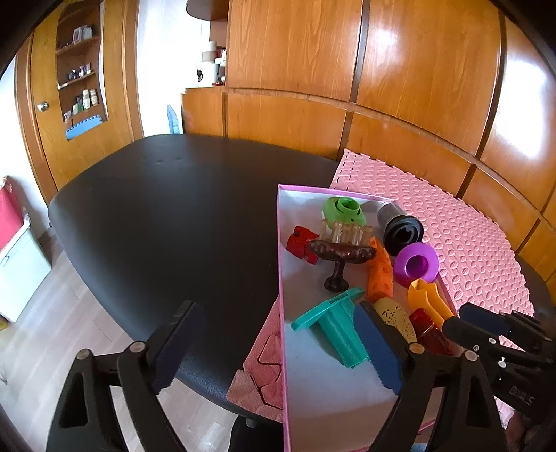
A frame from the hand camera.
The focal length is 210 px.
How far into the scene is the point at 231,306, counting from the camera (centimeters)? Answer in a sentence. In camera coordinates, the point at 231,306 has a depth of 21.4 centimeters.
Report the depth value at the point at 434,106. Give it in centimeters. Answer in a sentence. In this image, the depth of the point at 434,106 is roughly 33.9 centimeters.
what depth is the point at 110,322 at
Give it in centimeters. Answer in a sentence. The point at 110,322 sits 68.2 centimeters from the camera.
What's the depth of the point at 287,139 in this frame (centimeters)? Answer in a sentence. Along the camera's viewing axis, the point at 287,139 is 58.3 centimeters out.
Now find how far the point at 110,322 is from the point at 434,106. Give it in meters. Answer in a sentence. The point at 434,106 and the point at 110,322 are 1.362 meters apart.
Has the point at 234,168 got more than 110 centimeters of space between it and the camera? nope
